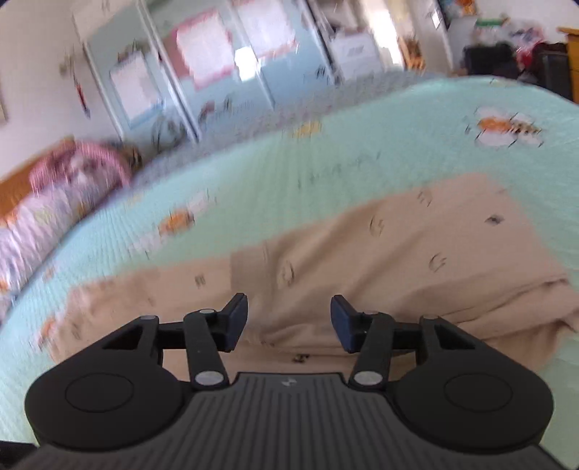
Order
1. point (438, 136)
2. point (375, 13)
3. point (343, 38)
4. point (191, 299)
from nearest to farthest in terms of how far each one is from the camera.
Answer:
point (191, 299), point (438, 136), point (343, 38), point (375, 13)

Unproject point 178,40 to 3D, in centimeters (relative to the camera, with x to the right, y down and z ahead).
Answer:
(-94.5, -163.4, 166.2)

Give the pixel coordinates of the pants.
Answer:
(398, 260)

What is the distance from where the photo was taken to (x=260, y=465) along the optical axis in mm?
38

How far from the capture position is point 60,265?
22.42 inches

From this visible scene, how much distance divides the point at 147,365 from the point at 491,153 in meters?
0.366

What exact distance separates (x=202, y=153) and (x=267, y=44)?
1.512 meters

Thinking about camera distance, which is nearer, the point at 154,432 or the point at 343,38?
the point at 154,432

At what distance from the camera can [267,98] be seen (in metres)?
2.021

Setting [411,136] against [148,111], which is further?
[148,111]

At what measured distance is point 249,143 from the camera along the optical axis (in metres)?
0.721

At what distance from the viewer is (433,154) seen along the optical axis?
0.298 m

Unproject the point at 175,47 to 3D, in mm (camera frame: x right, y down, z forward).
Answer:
(-979, -1587, 1696)

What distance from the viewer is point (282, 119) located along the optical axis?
2.873 ft

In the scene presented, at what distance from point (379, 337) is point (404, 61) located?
488.2 cm

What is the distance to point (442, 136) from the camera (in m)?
0.328

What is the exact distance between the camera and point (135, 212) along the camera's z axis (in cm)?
61.4

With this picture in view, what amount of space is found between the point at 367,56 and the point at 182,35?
1530mm
